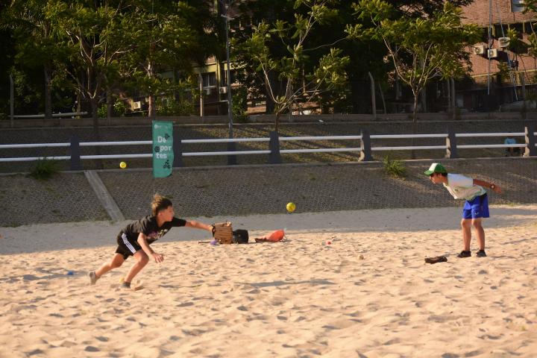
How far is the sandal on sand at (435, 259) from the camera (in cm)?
1109.4
